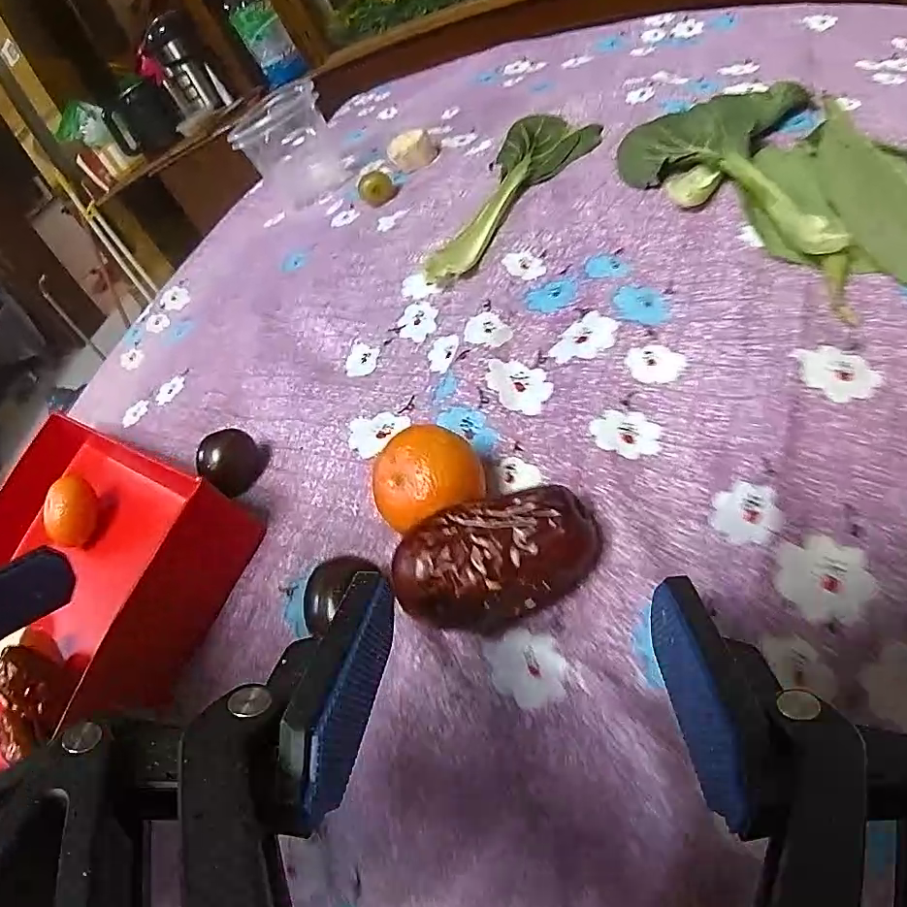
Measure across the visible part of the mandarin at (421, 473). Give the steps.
Physical size ≈ 3.2 cm
Opposite edges: (371, 495), (473, 451)
Apparent size = sqrt((473 - 371)^2 + (495 - 451)^2) = 111 px
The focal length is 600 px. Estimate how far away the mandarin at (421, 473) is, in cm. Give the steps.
Depth = focal length * physical size / apparent size = 600 * 3.2 / 111 = 17.3 cm
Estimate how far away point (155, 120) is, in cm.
126.9
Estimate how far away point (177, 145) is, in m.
1.305
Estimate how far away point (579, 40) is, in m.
0.465
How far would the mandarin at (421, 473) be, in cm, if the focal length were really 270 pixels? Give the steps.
Depth = focal length * physical size / apparent size = 270 * 3.2 / 111 = 7.8 cm
